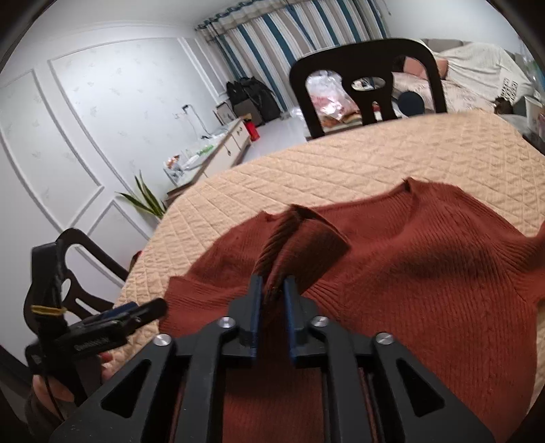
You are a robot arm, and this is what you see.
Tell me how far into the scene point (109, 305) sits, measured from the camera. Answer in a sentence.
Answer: It's about 48.8 centimeters away.
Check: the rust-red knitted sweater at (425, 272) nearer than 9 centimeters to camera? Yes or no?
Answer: No
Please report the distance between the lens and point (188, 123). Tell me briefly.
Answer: Close to 207.1 centimeters.
